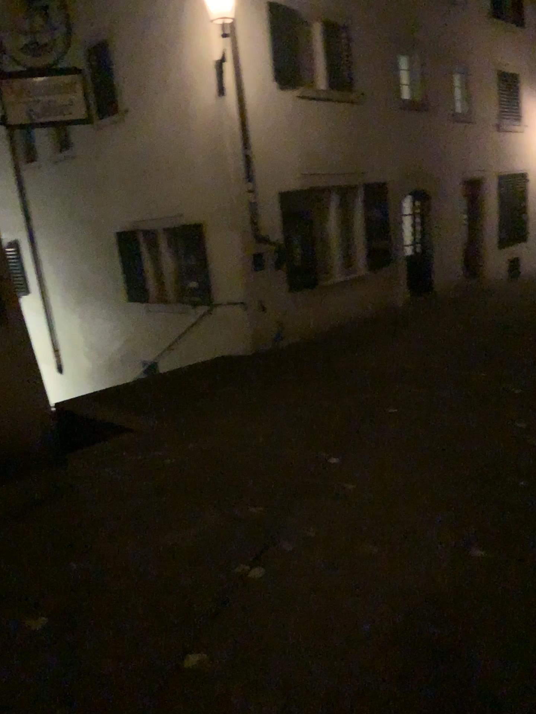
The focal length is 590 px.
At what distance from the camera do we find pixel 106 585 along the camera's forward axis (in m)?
3.11

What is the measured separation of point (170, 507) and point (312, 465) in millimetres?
1244

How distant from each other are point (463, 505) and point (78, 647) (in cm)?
241

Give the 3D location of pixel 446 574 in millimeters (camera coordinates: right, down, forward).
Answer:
(899, 1127, 2957)

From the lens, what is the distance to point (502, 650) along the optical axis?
7.67 feet

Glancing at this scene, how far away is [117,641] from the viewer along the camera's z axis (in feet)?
8.68

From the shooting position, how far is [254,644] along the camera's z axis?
2.58 meters

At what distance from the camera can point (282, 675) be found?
92.8 inches

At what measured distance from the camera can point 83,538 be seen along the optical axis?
369 centimetres

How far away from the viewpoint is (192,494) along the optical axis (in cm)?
439

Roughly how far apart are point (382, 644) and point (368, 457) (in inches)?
95.9

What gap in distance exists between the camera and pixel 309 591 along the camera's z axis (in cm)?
296

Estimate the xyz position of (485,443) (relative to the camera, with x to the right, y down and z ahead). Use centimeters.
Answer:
(176, 76, 476)

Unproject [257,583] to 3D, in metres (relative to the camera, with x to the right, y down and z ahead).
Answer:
(-0.05, 1.22, 3.09)

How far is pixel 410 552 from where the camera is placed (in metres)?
3.24

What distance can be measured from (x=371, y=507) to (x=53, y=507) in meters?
2.23
